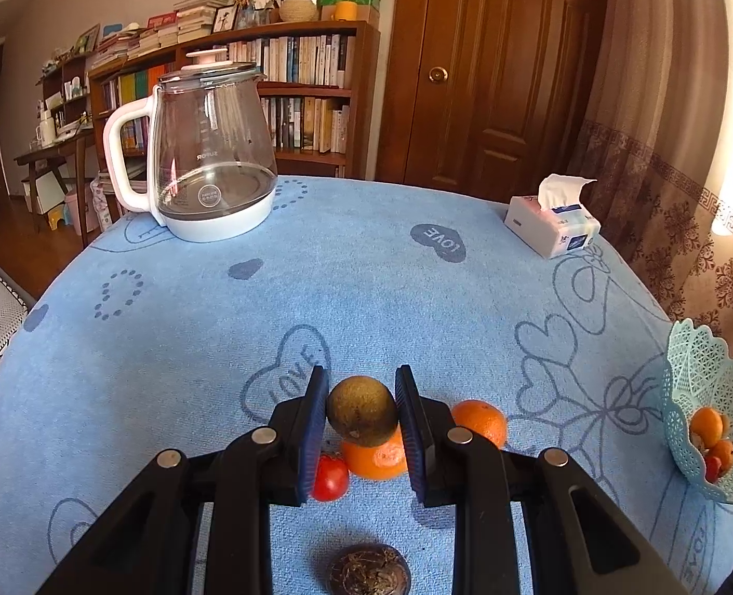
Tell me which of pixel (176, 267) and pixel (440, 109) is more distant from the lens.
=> pixel (440, 109)
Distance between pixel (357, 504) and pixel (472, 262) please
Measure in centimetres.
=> 26.5
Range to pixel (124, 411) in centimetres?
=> 16.0
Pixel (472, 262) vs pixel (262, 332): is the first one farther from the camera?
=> Yep.
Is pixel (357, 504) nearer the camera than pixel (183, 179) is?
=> Yep.
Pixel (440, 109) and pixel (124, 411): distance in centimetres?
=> 132.7
